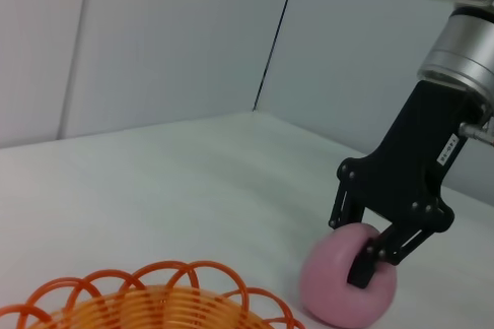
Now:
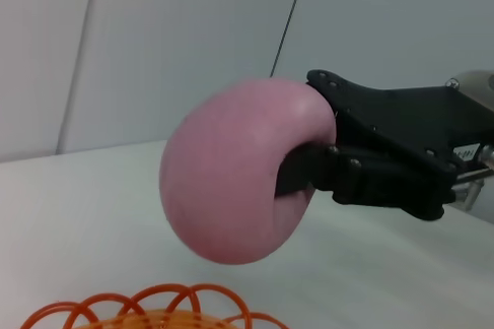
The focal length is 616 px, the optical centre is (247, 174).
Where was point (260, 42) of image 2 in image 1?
[257, 25]
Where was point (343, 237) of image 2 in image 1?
hidden
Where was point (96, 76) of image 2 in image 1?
[96, 61]
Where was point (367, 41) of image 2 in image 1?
[364, 23]
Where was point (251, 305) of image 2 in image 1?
[247, 281]
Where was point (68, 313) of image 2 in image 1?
[71, 288]
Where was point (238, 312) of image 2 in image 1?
[236, 287]
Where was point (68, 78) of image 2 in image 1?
[68, 63]
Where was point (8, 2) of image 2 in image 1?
out of view
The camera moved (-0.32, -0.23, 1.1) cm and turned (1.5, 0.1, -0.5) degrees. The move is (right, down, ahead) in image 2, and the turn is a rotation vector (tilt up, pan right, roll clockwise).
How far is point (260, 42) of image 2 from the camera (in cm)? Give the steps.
Same point in image 1: (257, 25)
Lens distortion: small
Corrected for the turn = (257, 25) rotated by (-1.5, -0.1, 0.5) degrees = (257, 42)
Parallax in x = 257 - 260 = -3 px, too small to triangulate
Depth by eye ≈ 83.7 cm
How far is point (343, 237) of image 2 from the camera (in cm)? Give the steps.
Same point in image 1: hidden, so can't triangulate
Depth by eye ≈ 60.3 cm
